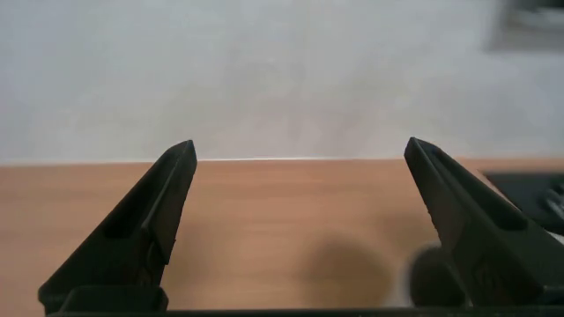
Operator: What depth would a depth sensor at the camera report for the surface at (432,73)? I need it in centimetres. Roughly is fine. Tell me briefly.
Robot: 69 cm from the camera.
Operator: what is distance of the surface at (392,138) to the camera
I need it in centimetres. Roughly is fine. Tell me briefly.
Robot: The surface at (392,138) sits about 79 cm away.
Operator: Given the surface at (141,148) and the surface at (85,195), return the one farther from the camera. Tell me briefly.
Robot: The surface at (141,148) is farther.
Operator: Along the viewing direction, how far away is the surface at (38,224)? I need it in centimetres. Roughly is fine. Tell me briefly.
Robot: 56 cm.
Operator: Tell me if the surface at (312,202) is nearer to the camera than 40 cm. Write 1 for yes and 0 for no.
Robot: 0
